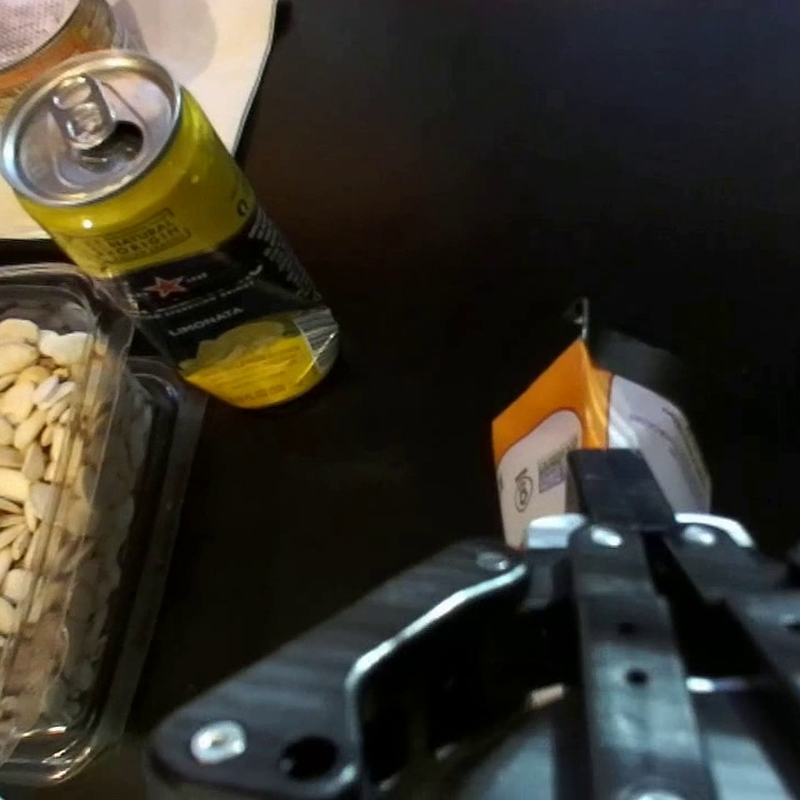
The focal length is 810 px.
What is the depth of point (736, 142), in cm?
36.2
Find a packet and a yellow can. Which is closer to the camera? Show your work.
Packet: at (658, 427), depth ≈ 18.3 cm
Yellow can: at (191, 238), depth ≈ 24.9 cm
Compare the depths: 18.3 < 24.9
Answer: packet
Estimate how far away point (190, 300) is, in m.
0.276
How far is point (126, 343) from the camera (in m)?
0.306
